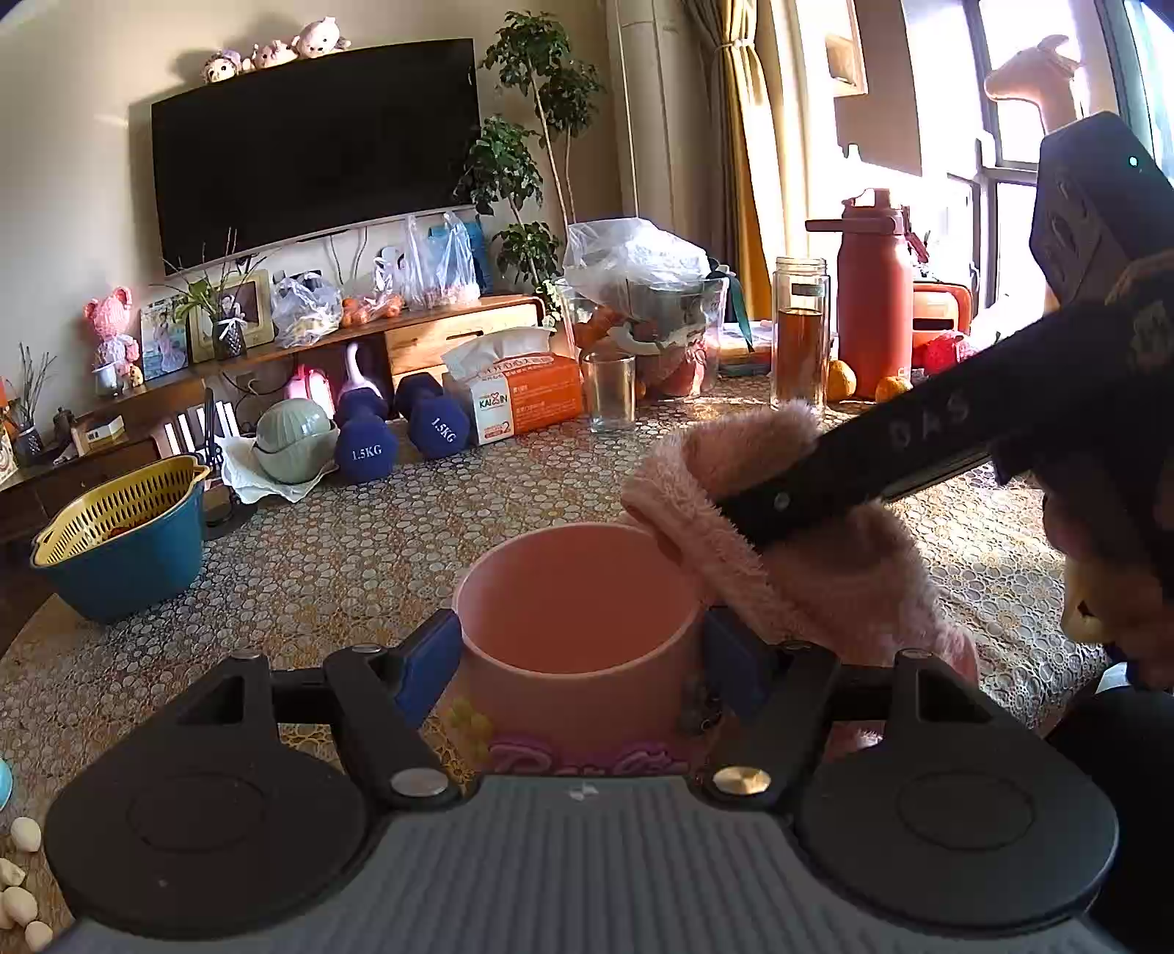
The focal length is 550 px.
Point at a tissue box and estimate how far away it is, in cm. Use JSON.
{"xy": [527, 392], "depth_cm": 56.5}
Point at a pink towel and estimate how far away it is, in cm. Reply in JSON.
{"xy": [845, 584], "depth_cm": 14.2}
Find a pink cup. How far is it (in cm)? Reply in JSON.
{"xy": [580, 624], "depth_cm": 19.8}
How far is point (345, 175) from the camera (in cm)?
151.6
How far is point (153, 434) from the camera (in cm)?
140.7
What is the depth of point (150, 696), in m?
0.251
